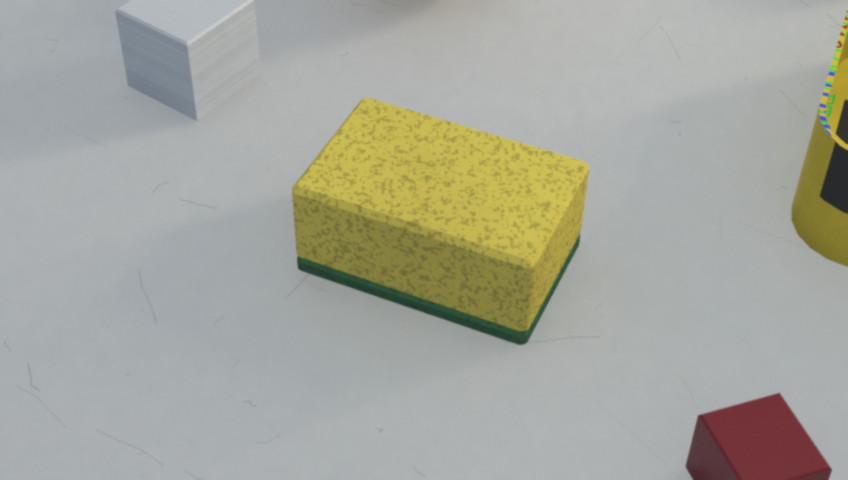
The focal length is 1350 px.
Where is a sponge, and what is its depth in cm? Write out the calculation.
Position in the image: (440, 218)
Endpoints: (306, 169), (571, 259)
Apparent size = √((571 − 306)² + (259 − 169)²) = 280 px
Actual size ≈ 9.9 cm
Depth = focal length × actual size / apparent size = 1350 × 9.9 / 280 = 47.7 cm
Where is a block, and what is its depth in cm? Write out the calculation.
Position in the image: (189, 50)
Endpoints: (124, 60), (259, 60)
Apparent size = 259 − 124 = 135 px
Actual size ≈ 5.4 cm
Depth = focal length × actual size / apparent size = 1350 × 5.4 / 135 = 54.0 cm
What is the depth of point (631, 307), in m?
0.47
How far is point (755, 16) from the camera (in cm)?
60.5
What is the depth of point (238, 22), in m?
0.54
